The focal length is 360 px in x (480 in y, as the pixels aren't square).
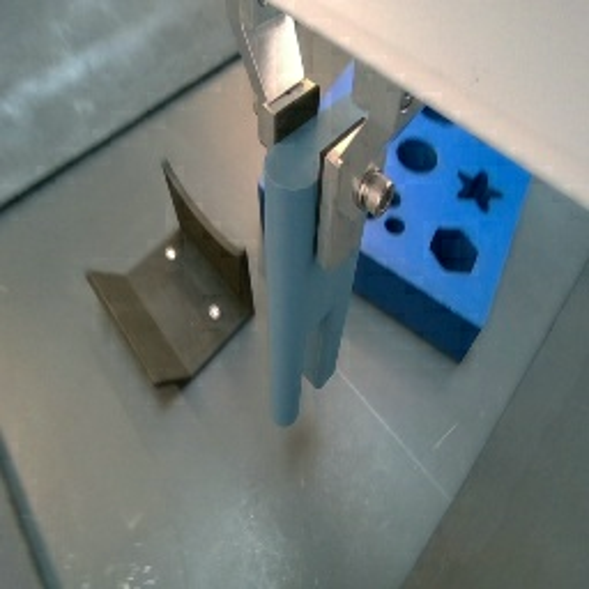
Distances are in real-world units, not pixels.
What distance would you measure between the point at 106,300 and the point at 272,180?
0.255 meters

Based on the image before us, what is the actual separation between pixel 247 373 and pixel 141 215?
201mm

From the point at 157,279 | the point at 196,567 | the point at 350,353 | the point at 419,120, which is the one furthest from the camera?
the point at 419,120

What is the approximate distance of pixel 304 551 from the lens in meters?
0.269

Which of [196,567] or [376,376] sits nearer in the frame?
[196,567]

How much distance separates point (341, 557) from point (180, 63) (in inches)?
19.77

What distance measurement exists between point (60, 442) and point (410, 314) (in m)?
0.320

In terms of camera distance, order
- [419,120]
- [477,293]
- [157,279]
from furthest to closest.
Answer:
[419,120]
[157,279]
[477,293]

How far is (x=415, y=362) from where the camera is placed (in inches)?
13.09

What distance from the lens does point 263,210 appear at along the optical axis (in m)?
0.387

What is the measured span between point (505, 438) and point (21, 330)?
44.8 cm

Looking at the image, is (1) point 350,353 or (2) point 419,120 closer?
(1) point 350,353

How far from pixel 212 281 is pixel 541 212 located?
374mm

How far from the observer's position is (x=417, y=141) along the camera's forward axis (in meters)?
0.391

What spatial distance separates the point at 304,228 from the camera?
0.447ft

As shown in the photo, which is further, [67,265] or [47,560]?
[67,265]

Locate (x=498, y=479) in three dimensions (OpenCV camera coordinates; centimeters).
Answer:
(15.6, 10.2, 26.5)

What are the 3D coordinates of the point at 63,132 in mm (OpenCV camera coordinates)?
(-281, -155, 446)

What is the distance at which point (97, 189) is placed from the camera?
43.7cm

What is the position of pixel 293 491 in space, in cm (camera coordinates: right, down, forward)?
(0.4, 11.6, 28.7)

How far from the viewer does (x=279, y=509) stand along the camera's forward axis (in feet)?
0.925

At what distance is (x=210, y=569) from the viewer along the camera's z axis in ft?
0.869

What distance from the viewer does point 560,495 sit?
0.762ft
